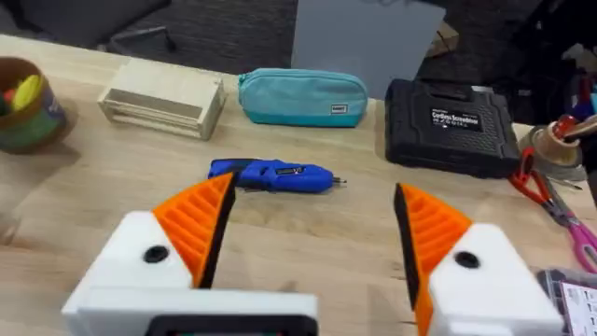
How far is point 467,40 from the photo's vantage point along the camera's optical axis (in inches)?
89.14

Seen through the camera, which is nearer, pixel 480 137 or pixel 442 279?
pixel 442 279

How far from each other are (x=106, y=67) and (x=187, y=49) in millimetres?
1434

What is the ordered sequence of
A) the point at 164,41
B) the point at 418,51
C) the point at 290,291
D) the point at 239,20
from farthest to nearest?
the point at 239,20 → the point at 164,41 → the point at 418,51 → the point at 290,291

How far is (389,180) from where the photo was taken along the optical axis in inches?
23.92

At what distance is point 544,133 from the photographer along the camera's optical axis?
2.017 feet

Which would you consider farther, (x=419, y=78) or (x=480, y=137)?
(x=419, y=78)

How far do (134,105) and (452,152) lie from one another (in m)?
0.559

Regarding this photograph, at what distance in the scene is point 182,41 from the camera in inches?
80.32

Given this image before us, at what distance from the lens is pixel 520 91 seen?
1.935m

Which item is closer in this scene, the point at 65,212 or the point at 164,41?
the point at 65,212

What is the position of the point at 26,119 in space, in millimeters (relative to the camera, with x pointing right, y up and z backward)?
(-416, 65, -513)

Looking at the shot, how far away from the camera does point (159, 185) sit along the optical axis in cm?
56.8

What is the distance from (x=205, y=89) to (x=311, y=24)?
3.140 feet

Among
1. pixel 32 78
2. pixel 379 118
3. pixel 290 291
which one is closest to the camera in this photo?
pixel 290 291

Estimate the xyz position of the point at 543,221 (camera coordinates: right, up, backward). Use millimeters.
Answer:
(415, -101, -587)

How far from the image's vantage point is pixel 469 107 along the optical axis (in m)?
0.624

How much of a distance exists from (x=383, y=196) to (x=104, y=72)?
23.50 inches

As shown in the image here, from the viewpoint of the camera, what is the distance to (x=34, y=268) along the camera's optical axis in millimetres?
487

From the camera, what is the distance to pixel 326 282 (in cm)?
50.9

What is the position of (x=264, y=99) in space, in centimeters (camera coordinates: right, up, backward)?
(-6.9, 11.5, -61.3)

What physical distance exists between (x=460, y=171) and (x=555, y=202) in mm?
168

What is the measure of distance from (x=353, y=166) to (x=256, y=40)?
170.7 cm
